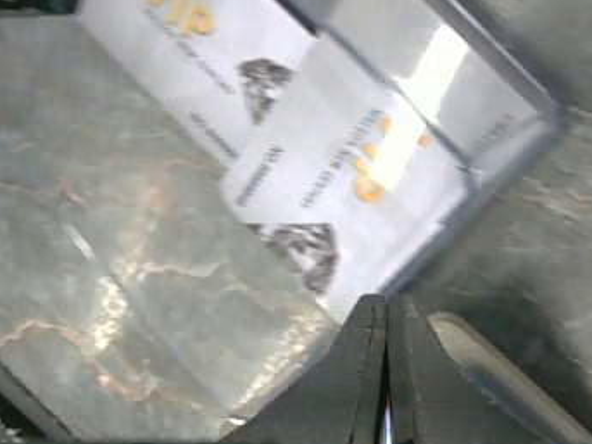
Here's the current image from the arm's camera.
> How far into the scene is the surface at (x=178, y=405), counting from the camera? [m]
0.298 m
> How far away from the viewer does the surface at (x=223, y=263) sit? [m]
0.260 m
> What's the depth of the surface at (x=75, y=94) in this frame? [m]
0.276 m
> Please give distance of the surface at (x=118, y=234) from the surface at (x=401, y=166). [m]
0.133 m
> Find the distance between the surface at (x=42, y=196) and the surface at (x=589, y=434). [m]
0.220 m
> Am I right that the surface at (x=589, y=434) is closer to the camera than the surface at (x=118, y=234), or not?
yes
